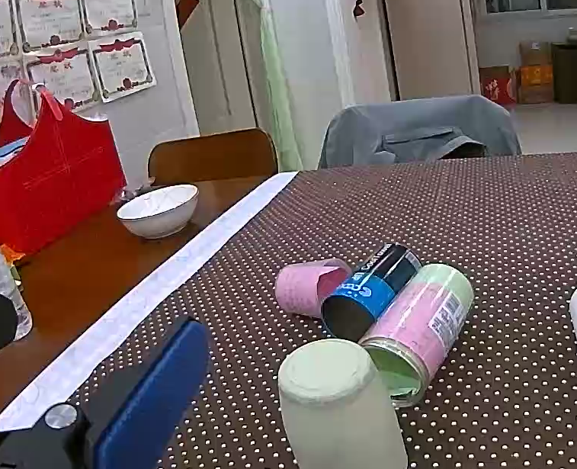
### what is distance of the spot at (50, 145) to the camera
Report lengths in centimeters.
Approx. 98.7 centimeters

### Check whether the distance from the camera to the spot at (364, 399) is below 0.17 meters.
No

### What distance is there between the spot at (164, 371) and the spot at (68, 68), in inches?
Approx. 56.2 inches

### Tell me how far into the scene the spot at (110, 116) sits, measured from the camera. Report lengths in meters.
Approx. 1.449 meters

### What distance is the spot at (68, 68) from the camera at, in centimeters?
Approx. 126.1 centimeters

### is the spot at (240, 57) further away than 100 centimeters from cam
Yes

